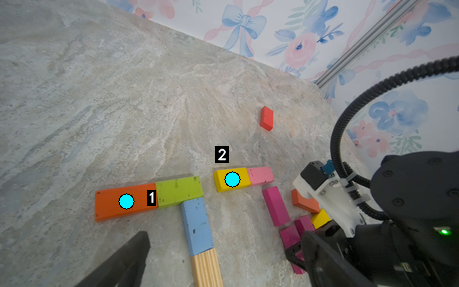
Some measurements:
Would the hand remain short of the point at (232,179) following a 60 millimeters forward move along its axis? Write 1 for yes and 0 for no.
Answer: 1
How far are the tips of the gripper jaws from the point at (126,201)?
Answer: about 137 millimeters
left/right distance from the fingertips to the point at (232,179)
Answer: right 9 millimeters
